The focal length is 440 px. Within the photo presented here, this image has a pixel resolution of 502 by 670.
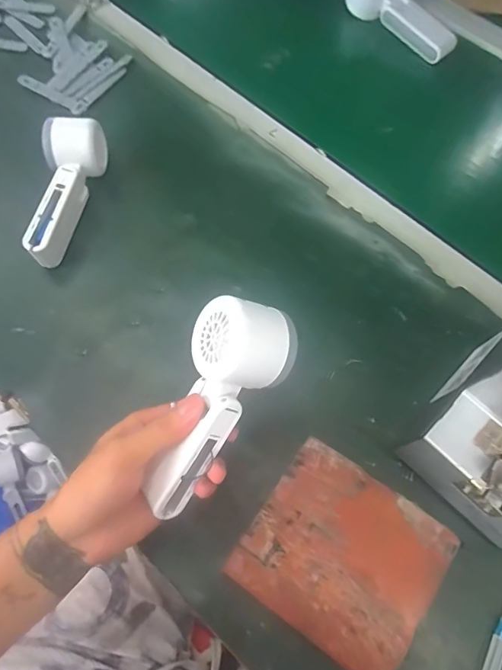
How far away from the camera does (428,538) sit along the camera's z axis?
0.34 m

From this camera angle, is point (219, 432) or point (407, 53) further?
point (407, 53)

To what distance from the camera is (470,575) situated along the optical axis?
0.38 m

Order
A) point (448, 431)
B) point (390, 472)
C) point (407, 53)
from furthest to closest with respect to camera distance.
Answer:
point (407, 53)
point (390, 472)
point (448, 431)

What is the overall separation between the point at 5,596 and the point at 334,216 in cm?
45.5

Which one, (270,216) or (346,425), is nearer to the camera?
(346,425)

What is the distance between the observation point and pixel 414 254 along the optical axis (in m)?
0.48

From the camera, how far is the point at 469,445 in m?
0.33

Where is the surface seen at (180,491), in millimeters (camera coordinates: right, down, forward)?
(-51, 113, 309)

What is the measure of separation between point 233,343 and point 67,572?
0.20 m

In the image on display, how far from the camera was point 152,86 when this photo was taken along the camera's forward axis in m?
0.58

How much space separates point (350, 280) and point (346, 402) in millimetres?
133

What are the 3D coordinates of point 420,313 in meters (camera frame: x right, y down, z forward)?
(0.177, -0.022, 0.461)

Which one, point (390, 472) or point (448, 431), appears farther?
point (390, 472)

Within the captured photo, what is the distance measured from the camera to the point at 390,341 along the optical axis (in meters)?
0.45

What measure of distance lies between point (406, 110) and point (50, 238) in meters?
0.58

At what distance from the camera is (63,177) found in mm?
465

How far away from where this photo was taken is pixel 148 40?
1.991 ft

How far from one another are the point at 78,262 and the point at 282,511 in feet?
1.11

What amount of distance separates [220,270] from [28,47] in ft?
1.37

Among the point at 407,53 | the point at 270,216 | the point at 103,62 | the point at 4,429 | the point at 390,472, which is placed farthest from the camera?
the point at 4,429

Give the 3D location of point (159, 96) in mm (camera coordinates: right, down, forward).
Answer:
(-115, -299, 569)

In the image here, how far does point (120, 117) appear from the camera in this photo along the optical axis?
55.8 cm
